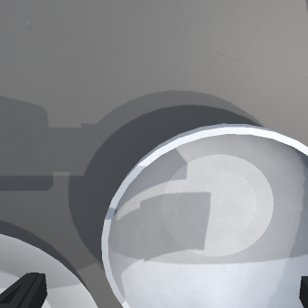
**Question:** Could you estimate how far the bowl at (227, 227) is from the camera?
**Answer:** 23.4 centimetres

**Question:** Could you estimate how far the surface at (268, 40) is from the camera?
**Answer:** 20.6 centimetres

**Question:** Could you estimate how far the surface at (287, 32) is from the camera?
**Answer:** 20.4 centimetres

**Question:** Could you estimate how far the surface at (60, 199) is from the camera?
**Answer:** 23.6 centimetres

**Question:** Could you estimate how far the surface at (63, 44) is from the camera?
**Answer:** 21.0 centimetres

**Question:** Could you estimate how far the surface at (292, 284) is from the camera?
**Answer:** 21.4 centimetres

